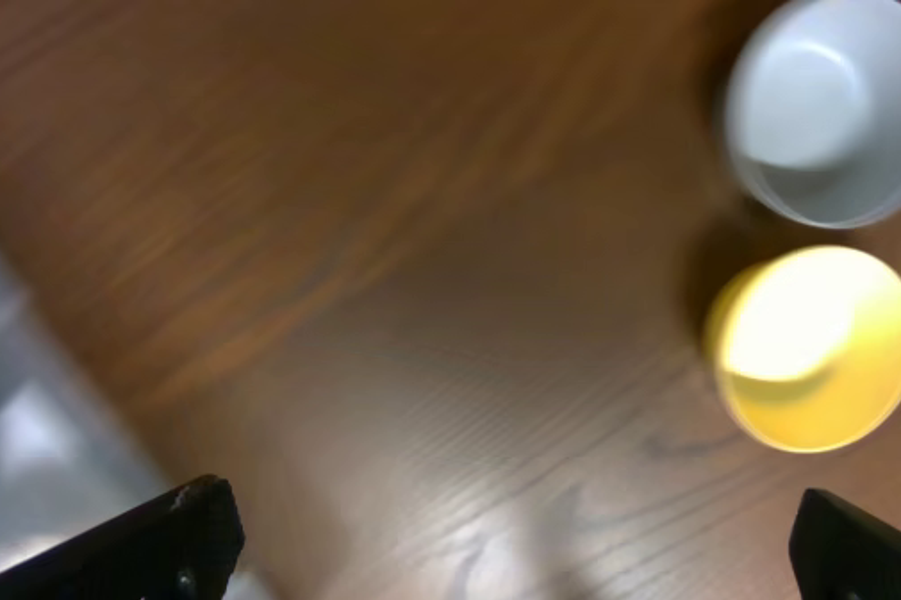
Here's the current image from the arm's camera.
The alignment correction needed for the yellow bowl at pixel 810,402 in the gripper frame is 0.19 m right and 0.13 m down.
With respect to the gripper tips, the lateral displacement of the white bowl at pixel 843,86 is 0.20 m right.
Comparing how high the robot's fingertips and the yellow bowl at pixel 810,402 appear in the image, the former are lower.
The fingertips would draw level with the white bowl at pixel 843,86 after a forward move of 0.30 m.
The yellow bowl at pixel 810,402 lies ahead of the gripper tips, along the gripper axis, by 0.24 m.
